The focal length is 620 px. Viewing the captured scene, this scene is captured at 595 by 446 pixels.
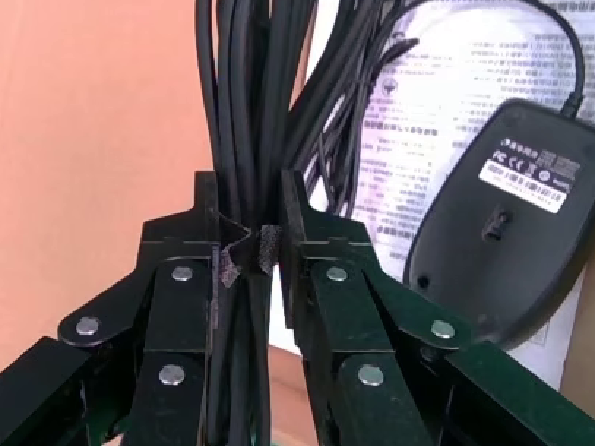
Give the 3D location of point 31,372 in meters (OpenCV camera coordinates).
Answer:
(-0.041, 0.023, 0.092)

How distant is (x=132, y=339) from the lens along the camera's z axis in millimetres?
106

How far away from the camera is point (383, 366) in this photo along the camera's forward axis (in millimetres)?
100

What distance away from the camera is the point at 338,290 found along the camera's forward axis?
0.383 feet

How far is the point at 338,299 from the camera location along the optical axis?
114 millimetres

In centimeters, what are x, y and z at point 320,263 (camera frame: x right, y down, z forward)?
(0.4, 0.8, 12.5)

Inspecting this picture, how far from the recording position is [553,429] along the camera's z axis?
0.095 m

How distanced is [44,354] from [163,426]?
2.5 centimetres

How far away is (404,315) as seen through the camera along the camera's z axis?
0.115 m

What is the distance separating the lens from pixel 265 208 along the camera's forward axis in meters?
0.154

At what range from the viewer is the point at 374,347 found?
0.340 feet
